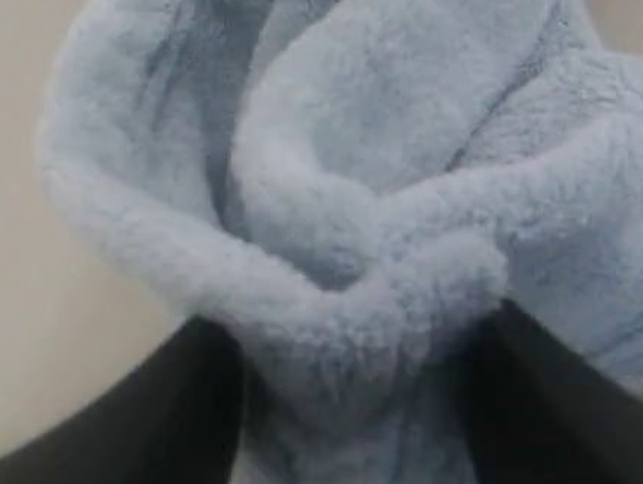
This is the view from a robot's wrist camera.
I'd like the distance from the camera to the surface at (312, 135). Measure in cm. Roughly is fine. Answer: around 14cm
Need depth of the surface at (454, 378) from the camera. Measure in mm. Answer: around 123mm
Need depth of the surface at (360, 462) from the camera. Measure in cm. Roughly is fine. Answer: around 13cm
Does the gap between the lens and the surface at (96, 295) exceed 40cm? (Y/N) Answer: N
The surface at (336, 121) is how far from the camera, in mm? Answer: around 138mm
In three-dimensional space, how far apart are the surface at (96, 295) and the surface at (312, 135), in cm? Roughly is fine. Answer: around 15cm
